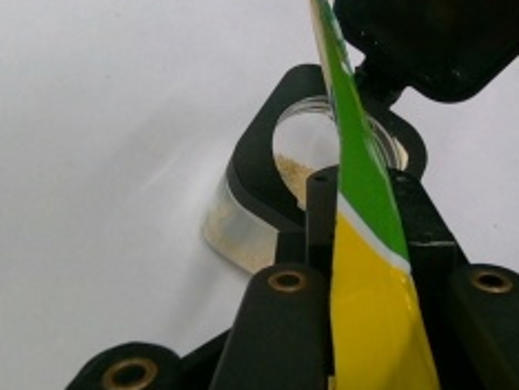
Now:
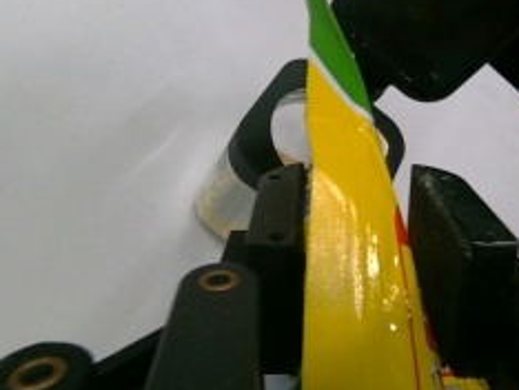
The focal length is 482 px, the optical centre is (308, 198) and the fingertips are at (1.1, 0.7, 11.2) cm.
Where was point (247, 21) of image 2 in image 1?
[251, 20]
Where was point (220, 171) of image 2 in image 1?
[223, 197]
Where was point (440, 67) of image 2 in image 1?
[463, 63]
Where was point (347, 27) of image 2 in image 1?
[354, 27]
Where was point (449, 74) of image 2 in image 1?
[474, 70]
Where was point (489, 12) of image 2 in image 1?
out of view
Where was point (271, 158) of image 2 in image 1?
[273, 183]
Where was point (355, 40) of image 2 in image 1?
[366, 39]
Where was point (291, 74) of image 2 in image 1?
[294, 81]
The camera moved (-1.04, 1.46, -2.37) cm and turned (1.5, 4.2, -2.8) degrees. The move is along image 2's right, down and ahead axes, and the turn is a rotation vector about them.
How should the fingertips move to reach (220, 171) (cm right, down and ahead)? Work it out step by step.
Same point in image 1: (223, 197)
Lens distortion: small
Without the rotation = (223, 197) rotated by (-1.5, -4.2, 2.8) degrees = (186, 205)
Disparity in x = 186 − 220 = -34 px
Pixels from centre = 186 − 308 = -122 px
Depth = (focal length × move right − pixels from centre × move ahead) / disparity = (482 × (-1.04) − (-122) × (-2.37)) / (-34) = (-501.28 − 289.14) / (-34) = -790.42 / (-34) = 23.2 cm
Right of the camera = (x − centre x) × depth / focal length = (220 − 308) × 23.2 / 482 = -4.2 cm
Down from the camera = (y − centre y) × depth / focal length = (171 − 198) × 23.2 / 482 = -1.3 cm
From the fingertips = (right, down, depth) − fingertips = (-4.2, -1.3, 23.2) − (1.1, 0.7, 11.2) = (-5.3, -2.0, 12.0) cm
Would closing now pinch that exact spot? no
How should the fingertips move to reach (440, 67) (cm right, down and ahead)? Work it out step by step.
Same point in image 1: (463, 63)
Lens distortion: small
Without the rotation = (463, 63) rotated by (-1.5, -4.2, 2.8) degrees = (430, 86)
Disparity in y = 86 − 67 = 19 px
Pixels from centre = 86 − 198 = -112 px
Depth = (focal length × move down − pixels from centre × move ahead) / disparity = (482 × 1.46 − (-112) × (-2.37)) / 19 = (703.72 − 265.44) / 19 = 438.28 / 19 = 23.1 cm
Right of the camera = (x − centre x) × depth / focal length = (440 − 308) × 23.1 / 482 = 6.3 cm
Down from the camera = (y − centre y) × depth / focal length = (67 − 198) × 23.1 / 482 = -6.3 cm
From the fingertips = (right, down, depth) − fingertips = (6.3, -6.3, 23.1) − (1.1, 0.7, 11.2) = (5.2, -7.0, 11.9) cm
Would closing now pinch that exact spot? no
